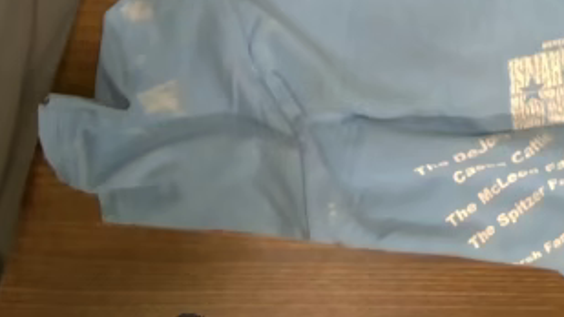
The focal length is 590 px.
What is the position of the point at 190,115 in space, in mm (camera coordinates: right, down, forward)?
(-53, -26, 366)

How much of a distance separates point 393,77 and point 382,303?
14.9 cm

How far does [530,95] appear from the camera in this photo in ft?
1.253

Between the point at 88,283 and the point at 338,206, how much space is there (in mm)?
156

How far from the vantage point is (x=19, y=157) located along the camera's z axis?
31.7cm

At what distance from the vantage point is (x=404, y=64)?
373 millimetres

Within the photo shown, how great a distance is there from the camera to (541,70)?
380 millimetres

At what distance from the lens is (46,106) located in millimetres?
326

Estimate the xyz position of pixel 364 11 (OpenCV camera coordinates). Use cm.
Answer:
(5.2, -9.2, 36.7)

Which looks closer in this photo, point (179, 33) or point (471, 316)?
point (179, 33)

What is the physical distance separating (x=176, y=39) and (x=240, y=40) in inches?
1.48

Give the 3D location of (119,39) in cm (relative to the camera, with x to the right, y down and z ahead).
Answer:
(-9.3, -7.0, 36.1)

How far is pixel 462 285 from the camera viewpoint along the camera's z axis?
39.3cm

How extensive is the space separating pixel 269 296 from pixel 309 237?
0.054 metres

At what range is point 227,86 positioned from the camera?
0.367 m

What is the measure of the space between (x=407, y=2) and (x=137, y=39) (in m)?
0.166

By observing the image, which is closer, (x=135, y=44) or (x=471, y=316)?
(x=135, y=44)

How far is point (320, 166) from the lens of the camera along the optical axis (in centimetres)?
37.2

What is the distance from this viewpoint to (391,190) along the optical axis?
37.4 centimetres

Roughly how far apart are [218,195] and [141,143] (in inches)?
2.13
